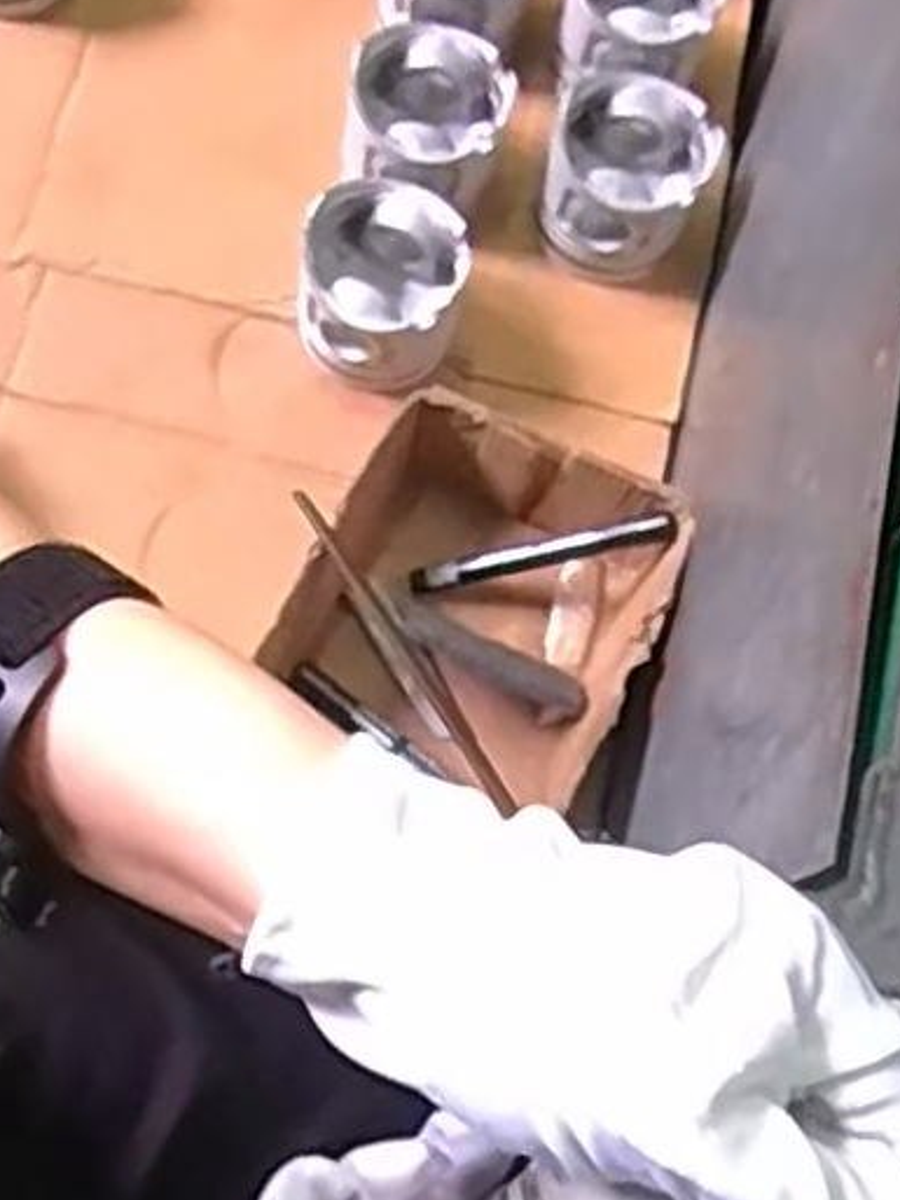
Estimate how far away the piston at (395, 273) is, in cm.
85.1
